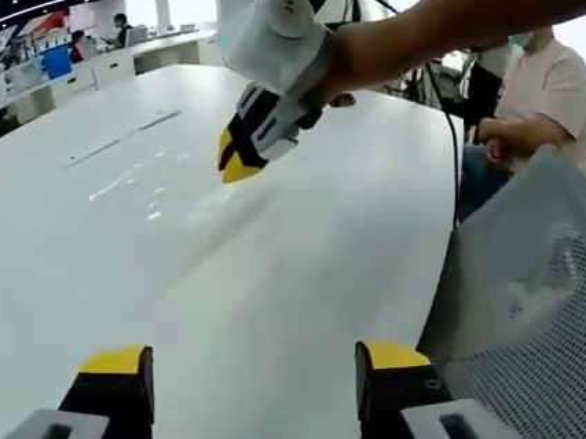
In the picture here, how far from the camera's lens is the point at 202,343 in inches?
8.19

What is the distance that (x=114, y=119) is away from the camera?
0.597m

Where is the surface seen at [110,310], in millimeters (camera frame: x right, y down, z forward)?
(-162, 84, 218)

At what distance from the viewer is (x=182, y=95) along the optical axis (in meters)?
0.724

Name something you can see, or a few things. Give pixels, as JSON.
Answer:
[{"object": "seated person", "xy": [539, 88]}]

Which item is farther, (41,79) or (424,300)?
(41,79)

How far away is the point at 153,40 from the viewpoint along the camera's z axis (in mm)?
3026

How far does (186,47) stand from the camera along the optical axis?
2.651 metres

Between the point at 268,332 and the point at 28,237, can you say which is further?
the point at 28,237

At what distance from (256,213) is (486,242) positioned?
0.843 ft

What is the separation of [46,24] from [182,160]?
7063mm

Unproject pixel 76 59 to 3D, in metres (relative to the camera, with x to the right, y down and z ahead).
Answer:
(-2.549, -1.965, 2.415)

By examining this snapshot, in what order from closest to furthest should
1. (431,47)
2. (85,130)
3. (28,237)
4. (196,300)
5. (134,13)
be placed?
(431,47) < (196,300) < (28,237) < (85,130) < (134,13)

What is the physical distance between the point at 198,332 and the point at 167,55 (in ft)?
11.131

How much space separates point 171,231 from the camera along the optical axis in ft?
0.999

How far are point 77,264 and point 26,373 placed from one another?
0.455 ft

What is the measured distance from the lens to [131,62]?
2007mm

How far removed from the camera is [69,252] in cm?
26.5
